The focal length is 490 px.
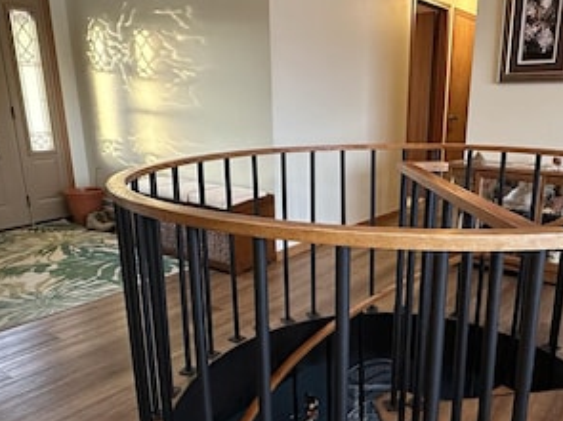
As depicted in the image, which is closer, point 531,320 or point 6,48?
point 531,320

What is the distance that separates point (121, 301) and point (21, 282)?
90 cm

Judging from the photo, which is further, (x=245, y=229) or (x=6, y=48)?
(x=6, y=48)

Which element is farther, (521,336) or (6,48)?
(6,48)

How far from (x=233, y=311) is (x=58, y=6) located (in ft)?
12.8

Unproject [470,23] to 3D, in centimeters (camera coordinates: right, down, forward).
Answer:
(219, -211, 557)

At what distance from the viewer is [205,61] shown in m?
3.96

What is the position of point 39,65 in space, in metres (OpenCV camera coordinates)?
(-2.25, -1.35, 5.01)

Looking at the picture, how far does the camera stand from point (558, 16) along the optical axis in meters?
2.97

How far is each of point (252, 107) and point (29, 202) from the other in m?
2.66

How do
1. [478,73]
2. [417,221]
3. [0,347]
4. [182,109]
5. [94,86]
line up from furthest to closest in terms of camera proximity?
[94,86], [182,109], [478,73], [0,347], [417,221]

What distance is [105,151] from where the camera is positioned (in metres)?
5.18

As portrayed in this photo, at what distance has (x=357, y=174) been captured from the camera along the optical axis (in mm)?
4411

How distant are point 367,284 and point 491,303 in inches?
91.7

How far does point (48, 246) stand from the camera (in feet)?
14.1

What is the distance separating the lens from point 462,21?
213 inches

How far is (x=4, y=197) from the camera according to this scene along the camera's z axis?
4835 millimetres

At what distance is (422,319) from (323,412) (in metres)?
2.49

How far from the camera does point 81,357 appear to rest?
2374mm

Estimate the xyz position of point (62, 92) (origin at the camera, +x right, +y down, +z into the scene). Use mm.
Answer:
(-2111, -1131, 5150)

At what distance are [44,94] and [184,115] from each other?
1.72 metres

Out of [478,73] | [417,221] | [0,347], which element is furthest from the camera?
[478,73]

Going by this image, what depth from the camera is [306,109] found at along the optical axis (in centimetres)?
380
